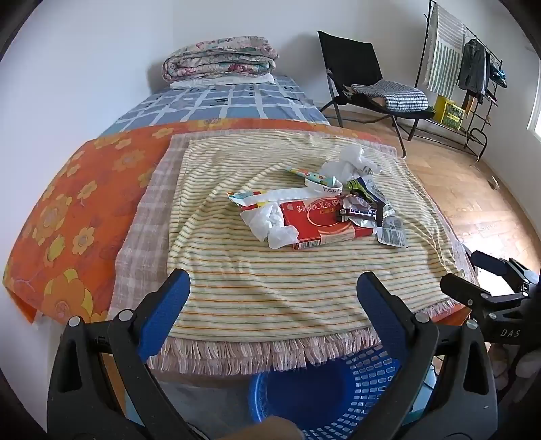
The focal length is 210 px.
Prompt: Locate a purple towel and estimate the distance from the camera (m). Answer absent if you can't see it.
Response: absent

Prompt: Estimate the camera's range to the spot at <399, 198>.
Response: about 0.39 m

Prompt: What's the as-the-crow-flies distance from the folded floral quilt seen at <220, 61> to the spot at <316, 89>? Answer absent if you can't see it.
Response: about 0.96 m

Prompt: Which is further into the scene, the spot at <435, 148> or the spot at <131, 94>?
Response: the spot at <435, 148>

